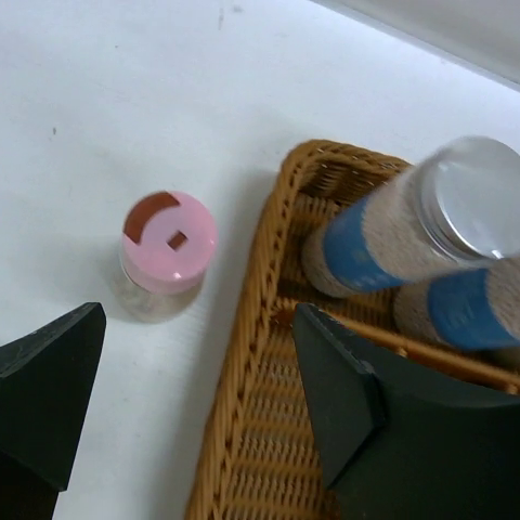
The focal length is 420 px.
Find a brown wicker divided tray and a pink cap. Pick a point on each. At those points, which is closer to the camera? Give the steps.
Brown wicker divided tray: pixel (258, 466), depth: about 28.3 cm
Pink cap: pixel (169, 232), depth: about 20.7 cm
Compare the depths: 20.7 < 28.3
Answer: pink cap
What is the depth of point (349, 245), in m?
0.25
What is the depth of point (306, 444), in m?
0.29
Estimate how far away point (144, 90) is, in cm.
34.2
